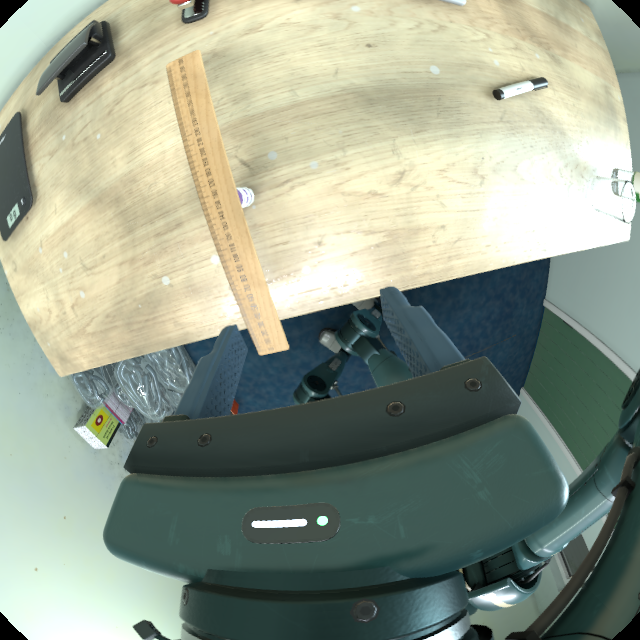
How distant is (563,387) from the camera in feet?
3.869

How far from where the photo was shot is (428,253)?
32.6 cm

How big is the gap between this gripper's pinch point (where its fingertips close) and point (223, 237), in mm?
120

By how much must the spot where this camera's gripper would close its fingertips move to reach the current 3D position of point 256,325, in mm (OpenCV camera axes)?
(-57, 5, 99)

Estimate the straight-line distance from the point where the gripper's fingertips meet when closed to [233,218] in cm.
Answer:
11.9

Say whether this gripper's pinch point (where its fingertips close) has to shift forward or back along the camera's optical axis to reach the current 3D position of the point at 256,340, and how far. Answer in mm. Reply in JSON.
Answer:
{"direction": "forward", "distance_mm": 108}

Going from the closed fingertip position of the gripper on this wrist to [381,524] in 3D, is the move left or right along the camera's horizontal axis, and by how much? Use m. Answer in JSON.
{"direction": "right", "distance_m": 0.016}

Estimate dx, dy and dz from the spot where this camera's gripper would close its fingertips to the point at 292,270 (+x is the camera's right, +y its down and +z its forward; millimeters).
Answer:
(-29, -64, 177)

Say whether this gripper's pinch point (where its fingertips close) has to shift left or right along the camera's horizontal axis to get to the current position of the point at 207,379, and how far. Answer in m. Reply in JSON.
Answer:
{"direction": "left", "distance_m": 0.045}

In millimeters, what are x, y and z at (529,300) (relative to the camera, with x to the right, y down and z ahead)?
(1339, -125, 1290)

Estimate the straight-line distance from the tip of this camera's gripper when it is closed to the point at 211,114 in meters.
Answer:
0.188

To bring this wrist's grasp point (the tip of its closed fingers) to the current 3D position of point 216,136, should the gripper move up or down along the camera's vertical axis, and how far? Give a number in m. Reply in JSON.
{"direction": "up", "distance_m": 0.150}

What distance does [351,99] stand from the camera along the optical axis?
227 mm

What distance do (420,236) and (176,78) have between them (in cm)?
33.0

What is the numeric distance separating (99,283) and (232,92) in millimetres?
344

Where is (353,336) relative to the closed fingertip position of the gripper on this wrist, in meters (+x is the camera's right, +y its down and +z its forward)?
(0.103, 0.047, 0.598)

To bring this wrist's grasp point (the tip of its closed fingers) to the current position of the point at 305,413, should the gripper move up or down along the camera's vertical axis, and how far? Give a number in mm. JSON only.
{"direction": "down", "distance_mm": 23}

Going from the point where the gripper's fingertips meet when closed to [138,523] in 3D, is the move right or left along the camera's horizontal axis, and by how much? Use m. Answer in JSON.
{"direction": "left", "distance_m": 0.037}

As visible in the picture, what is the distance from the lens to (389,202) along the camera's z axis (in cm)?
29.2

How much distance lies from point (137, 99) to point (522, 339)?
2.114 meters
